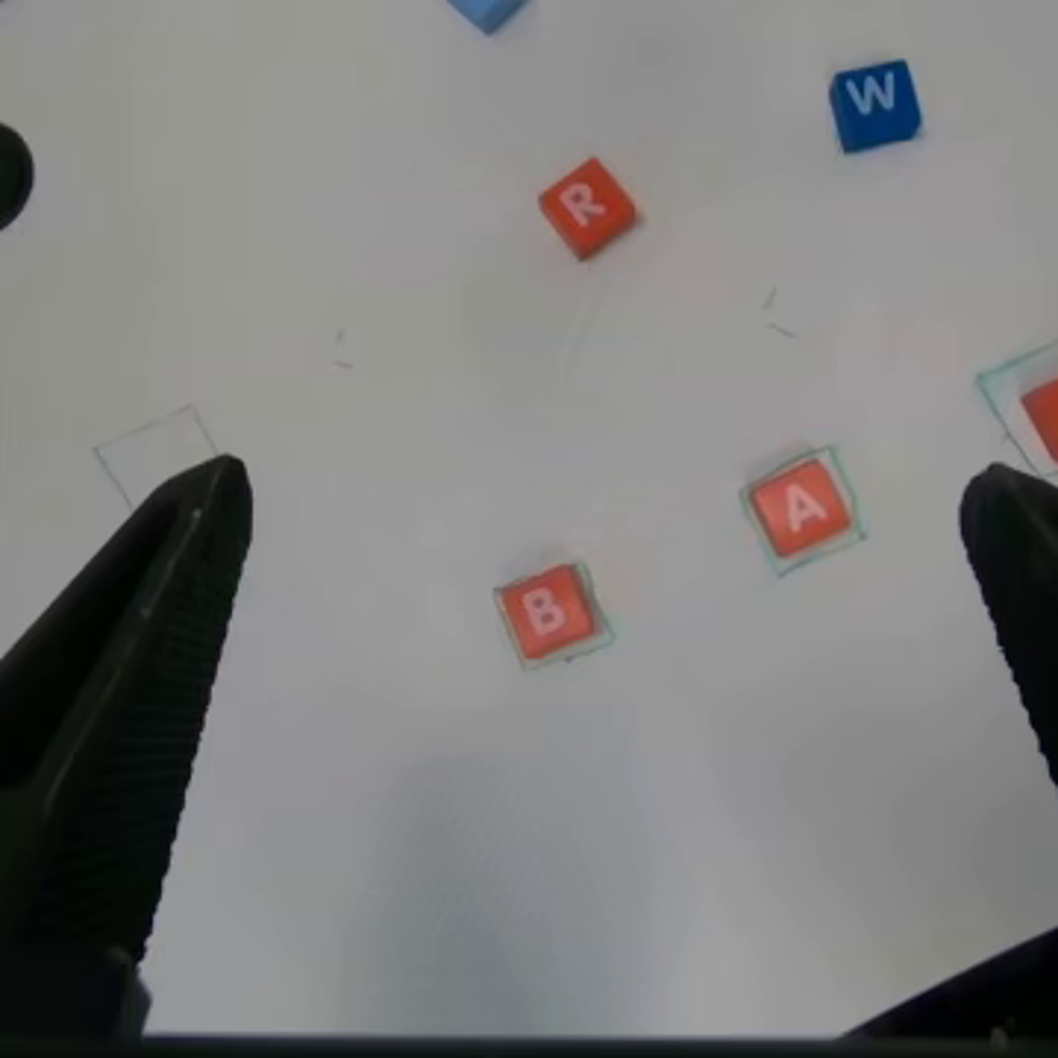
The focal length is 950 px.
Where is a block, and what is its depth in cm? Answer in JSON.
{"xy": [586, 204], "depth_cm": 39.7}
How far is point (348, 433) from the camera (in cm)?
41.1
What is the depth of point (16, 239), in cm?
43.7
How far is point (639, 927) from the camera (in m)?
0.38
